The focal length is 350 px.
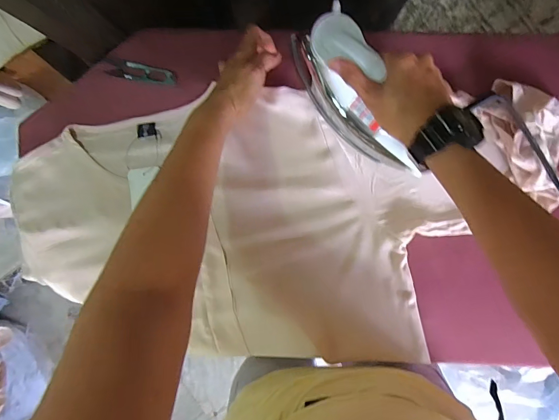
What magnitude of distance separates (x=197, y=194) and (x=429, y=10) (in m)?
0.911

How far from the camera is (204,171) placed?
36.1 cm

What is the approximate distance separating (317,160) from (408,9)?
0.782m

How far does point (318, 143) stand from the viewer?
484 mm

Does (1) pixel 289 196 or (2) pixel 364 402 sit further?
(1) pixel 289 196

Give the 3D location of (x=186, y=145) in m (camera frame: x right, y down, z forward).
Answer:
(-0.093, -0.065, 0.361)

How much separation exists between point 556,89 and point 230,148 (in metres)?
0.449

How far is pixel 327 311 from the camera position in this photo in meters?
0.507

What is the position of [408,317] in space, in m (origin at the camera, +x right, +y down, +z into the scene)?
(0.185, 0.152, 0.498)

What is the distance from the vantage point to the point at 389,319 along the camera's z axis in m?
0.502

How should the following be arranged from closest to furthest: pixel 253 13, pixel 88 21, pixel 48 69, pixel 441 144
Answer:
pixel 441 144
pixel 88 21
pixel 253 13
pixel 48 69

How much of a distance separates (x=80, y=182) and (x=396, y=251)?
452 mm

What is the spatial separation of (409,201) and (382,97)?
17.7 centimetres

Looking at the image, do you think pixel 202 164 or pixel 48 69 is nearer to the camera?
pixel 202 164

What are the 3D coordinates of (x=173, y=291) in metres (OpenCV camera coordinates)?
(-0.088, 0.068, 0.300)

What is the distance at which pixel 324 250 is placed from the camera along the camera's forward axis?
0.504m

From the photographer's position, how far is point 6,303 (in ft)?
4.427

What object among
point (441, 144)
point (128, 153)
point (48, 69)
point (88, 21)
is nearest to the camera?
point (441, 144)

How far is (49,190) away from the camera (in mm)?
506

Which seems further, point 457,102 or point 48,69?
point 48,69

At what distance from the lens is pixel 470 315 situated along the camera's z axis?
0.493m

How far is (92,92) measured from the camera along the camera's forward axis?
0.530m

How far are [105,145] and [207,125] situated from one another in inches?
8.48
